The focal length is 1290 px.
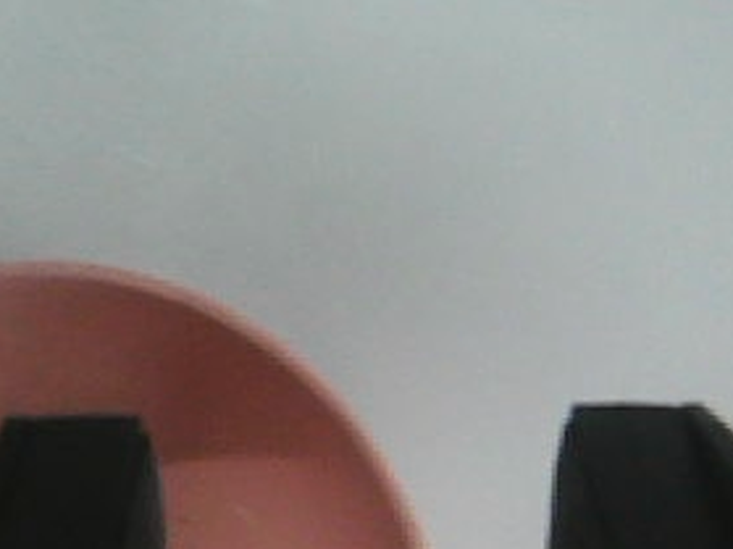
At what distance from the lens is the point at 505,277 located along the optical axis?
0.283 metres

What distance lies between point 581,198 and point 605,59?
3.3 centimetres

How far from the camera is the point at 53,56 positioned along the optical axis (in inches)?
11.15

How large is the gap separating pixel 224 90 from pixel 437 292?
2.56 inches

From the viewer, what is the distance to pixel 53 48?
0.930ft

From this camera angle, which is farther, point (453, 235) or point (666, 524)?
point (453, 235)

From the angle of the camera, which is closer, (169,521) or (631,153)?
(169,521)

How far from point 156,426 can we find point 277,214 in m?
0.054

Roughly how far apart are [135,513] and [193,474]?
0.556 ft

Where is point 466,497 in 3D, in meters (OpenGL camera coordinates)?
(0.021, -0.046, -0.277)

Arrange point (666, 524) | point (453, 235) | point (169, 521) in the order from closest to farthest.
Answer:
point (666, 524)
point (169, 521)
point (453, 235)

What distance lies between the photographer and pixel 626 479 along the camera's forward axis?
10.1 cm

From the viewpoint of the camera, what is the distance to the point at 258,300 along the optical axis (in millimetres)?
280

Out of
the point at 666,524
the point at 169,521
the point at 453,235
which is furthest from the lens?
the point at 453,235

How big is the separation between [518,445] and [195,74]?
0.350 ft

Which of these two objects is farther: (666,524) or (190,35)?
(190,35)

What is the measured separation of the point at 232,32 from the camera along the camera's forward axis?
0.287 meters

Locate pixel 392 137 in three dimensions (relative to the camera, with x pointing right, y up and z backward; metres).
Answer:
(0.006, 0.030, -0.286)

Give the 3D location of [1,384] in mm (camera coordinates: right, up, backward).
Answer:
(-69, -21, -244)

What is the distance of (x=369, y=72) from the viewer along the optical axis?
0.944 feet

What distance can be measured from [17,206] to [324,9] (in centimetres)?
8.1

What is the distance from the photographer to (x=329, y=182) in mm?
284

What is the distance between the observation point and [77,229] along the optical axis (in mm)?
279
